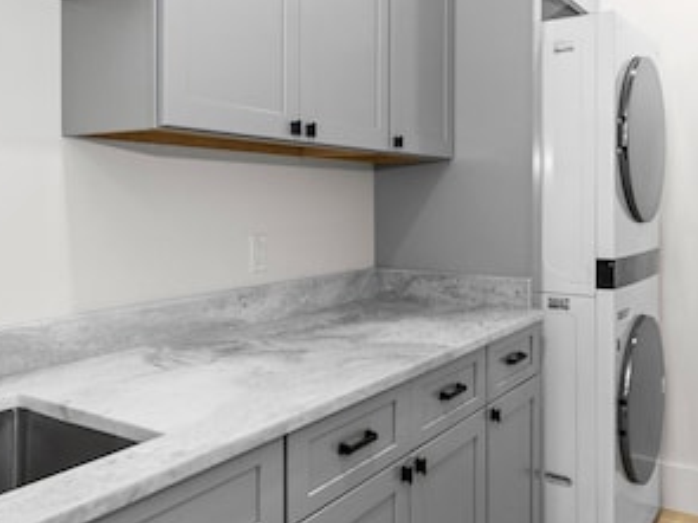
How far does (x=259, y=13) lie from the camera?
1796 millimetres

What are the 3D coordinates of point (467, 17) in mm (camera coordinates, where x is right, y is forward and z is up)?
(408, 2673, 851)

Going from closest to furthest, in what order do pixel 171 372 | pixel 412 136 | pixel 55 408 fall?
pixel 55 408, pixel 171 372, pixel 412 136

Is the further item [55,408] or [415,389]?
[415,389]

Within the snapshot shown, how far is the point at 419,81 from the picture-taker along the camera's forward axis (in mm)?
2515

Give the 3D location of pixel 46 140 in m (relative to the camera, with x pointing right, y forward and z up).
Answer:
(-0.69, 1.67, 0.27)

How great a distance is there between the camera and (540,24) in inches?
101

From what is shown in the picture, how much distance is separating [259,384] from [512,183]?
1.41 meters

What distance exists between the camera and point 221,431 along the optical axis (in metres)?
1.18

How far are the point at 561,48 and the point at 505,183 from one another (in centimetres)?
47

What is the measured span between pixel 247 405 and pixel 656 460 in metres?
2.16

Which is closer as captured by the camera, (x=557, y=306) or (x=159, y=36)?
(x=159, y=36)

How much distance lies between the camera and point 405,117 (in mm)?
2431

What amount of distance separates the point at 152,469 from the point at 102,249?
929 mm

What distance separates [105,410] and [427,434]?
0.80 metres

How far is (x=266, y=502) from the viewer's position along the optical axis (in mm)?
1259

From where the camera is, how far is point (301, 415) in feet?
4.29

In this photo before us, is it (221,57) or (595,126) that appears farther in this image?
(595,126)

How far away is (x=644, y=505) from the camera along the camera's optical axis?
2.86 meters

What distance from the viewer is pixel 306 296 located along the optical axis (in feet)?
8.25

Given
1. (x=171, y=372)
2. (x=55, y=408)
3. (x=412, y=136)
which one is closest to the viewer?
(x=55, y=408)

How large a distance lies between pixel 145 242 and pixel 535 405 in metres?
1.37

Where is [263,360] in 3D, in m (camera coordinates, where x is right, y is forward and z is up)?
(-0.20, 1.76, -0.24)
